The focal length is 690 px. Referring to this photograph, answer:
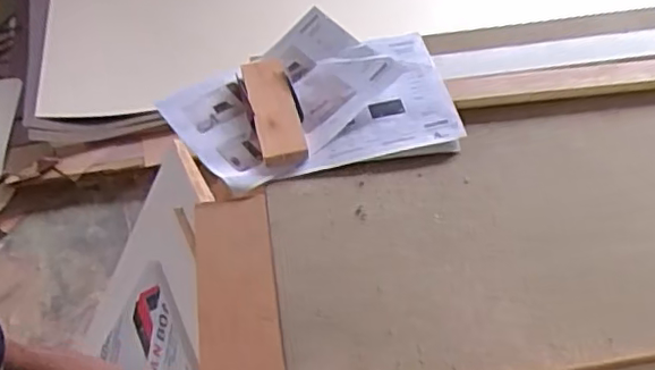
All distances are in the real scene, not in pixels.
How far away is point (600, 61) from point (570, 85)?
0.058 meters

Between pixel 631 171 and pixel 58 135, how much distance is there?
150.2 centimetres

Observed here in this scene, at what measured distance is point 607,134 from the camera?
907 mm

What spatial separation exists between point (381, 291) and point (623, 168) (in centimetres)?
35.3

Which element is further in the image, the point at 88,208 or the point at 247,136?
the point at 88,208

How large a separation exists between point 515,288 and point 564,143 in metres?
0.236

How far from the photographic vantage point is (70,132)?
1.870m

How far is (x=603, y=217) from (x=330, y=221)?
32.5cm

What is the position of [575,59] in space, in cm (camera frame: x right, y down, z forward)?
(34.2, -17.3, 95.9)

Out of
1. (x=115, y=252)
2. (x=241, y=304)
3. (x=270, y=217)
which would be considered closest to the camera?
(x=241, y=304)

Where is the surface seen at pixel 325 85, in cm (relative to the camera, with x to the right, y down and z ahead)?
(-0.2, -13.7, 96.2)

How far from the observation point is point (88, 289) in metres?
1.656

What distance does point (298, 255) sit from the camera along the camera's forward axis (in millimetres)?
803

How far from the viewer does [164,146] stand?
6.042 ft

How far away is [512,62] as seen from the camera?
0.962 meters

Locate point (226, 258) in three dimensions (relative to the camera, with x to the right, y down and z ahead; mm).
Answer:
(-116, 83, 792)

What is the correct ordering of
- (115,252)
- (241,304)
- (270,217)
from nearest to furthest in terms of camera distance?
1. (241,304)
2. (270,217)
3. (115,252)

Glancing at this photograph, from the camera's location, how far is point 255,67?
97.9 centimetres

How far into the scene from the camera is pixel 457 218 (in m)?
0.832

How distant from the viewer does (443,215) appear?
2.741 feet

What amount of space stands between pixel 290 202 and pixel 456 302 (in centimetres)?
23.3

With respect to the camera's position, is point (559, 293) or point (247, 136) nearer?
point (559, 293)
